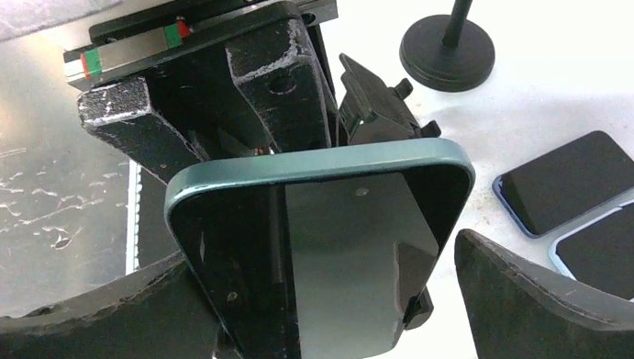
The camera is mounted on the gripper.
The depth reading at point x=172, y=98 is 12 centimetres.
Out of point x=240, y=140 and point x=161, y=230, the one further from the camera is point x=161, y=230.
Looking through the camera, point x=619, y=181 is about 37 centimetres away.
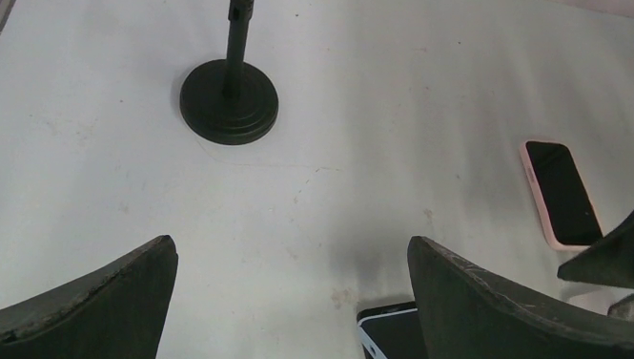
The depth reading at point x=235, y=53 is 40 centimetres.
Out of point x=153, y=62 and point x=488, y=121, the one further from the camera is point x=488, y=121.
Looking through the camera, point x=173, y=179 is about 42 centimetres away.
